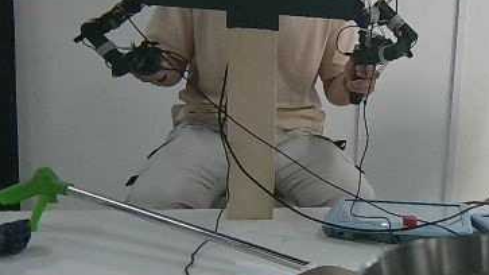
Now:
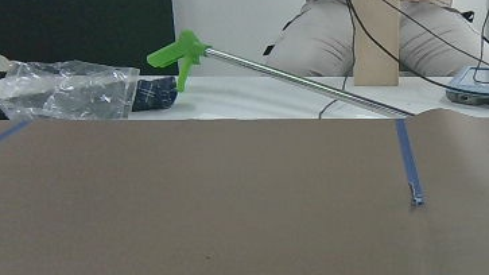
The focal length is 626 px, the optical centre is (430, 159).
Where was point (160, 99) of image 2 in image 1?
[12, 243]
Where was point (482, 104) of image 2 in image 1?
[359, 239]
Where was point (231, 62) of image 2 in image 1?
[93, 201]
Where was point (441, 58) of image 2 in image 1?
[315, 189]
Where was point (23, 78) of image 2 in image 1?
out of view
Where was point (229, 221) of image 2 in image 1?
out of view
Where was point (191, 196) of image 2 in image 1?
out of view
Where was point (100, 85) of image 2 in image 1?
out of view
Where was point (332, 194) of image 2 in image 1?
out of view
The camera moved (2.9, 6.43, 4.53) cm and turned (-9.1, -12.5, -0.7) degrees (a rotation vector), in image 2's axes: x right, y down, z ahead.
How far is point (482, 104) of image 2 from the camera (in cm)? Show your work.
In image 1: (359, 239)
Lens distortion: small
Without the rotation = (359, 239) rotated by (9.1, 12.5, 0.7) degrees = (496, 139)
Shift in y = 139 - 104 = 35 px
Pixels from centre = 139 - 159 = -20 px
Depth = (focal length * move down - pixels from centre * move ahead) / shift = (626 * 6.43 - (-20) * 4.53) / 35 = (4025.18 - (-90.6)) / 35 = 4115.78 / 35 = 117.6 cm
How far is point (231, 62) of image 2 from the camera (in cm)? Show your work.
In image 1: (93, 201)
Lens distortion: small
Without the rotation = (93, 201) rotated by (9.1, 12.5, 0.7) degrees = (253, 99)
Shift in y = 99 - 62 = 37 px
Pixels from centre = 99 - 159 = -60 px
Depth = (focal length * move down - pixels from centre * move ahead) / shift = (626 * 6.43 - (-60) * 4.53) / 37 = (4025.18 - (-271.8)) / 37 = 4296.98 / 37 = 116.1 cm
